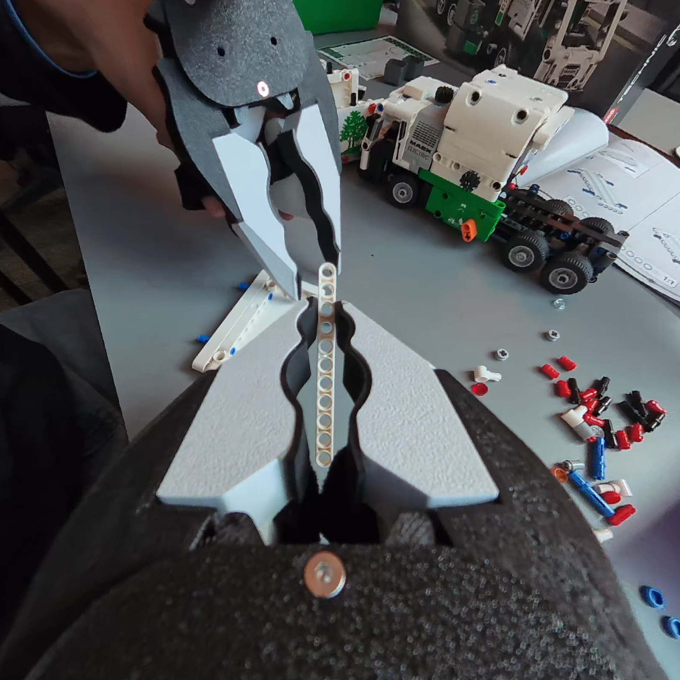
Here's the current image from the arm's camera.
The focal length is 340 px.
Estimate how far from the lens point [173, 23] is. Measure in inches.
Approximately 5.5 in

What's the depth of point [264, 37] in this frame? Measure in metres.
Approximately 0.164 m

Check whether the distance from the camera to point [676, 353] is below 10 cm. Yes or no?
No

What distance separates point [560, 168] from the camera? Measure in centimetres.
Approximately 34.9 cm

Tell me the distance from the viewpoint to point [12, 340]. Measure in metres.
Approximately 0.293 m

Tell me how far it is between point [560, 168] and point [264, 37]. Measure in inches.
Approximately 12.5 in

